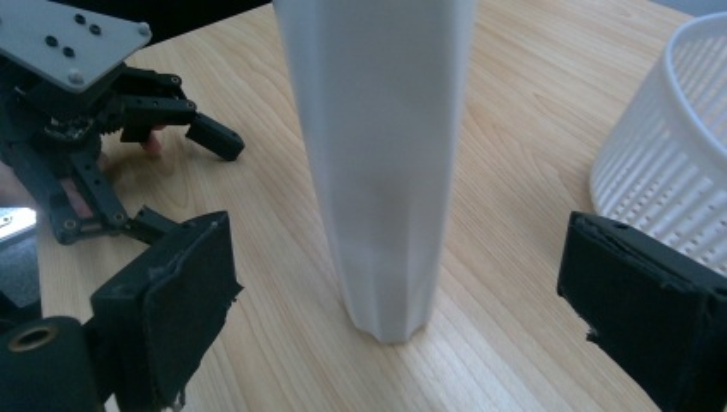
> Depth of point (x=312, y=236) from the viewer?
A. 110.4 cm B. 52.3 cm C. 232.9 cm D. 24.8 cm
D
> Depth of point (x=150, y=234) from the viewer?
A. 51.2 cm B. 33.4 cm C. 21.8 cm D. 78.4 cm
C
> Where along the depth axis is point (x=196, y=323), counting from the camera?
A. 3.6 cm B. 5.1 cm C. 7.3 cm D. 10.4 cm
C
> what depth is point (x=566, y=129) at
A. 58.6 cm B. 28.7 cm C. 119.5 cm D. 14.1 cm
B
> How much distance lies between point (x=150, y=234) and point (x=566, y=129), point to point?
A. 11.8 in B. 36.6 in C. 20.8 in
A
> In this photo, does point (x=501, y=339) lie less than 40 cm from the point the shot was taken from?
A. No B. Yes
B
